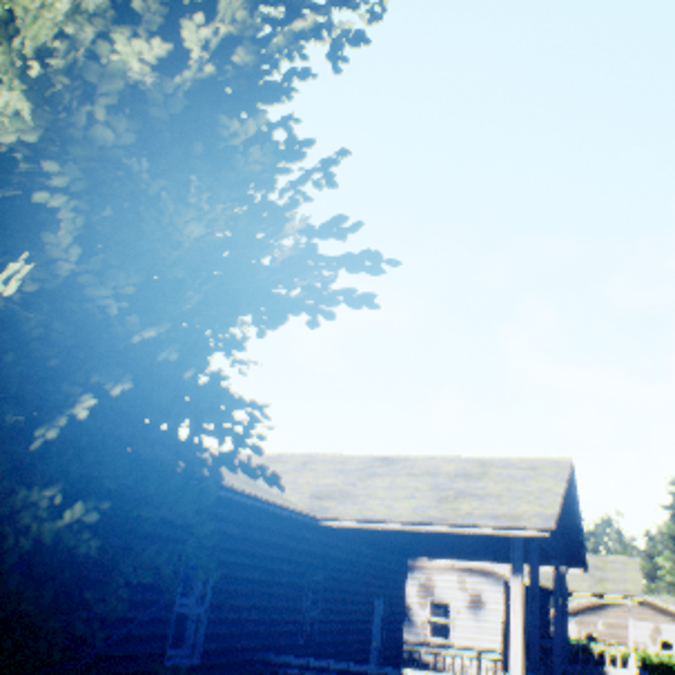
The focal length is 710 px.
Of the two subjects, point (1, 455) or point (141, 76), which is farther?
point (141, 76)

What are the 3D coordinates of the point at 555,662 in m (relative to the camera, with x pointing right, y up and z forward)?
(5.68, -8.28, 18.77)

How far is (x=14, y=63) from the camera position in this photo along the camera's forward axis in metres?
2.59

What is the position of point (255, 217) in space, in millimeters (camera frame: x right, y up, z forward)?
(-314, 478, 2782)

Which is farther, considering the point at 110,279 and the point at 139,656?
the point at 139,656

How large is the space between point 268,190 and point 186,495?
55.7 inches

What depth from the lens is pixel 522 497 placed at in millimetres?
14368

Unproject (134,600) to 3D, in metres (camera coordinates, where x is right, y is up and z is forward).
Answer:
(-2.87, -3.73, 10.87)

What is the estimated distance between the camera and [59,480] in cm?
264

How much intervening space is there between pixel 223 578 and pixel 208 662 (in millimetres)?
1317

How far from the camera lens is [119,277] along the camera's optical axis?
2691mm

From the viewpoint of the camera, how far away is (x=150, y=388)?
122 inches

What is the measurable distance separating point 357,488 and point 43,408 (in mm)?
13607

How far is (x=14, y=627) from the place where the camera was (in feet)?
10.8

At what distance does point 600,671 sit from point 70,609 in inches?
1555

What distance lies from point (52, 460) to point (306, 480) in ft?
48.2

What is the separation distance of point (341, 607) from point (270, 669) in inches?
182

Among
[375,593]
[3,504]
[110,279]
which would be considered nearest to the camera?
[3,504]

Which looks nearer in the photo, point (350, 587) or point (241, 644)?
point (241, 644)

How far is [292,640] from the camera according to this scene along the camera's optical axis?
15.7 m

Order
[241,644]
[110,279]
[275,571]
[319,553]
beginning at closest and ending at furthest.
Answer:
[110,279], [241,644], [275,571], [319,553]

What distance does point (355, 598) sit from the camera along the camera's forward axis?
62.9 feet

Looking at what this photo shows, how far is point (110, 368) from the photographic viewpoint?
2.72 m
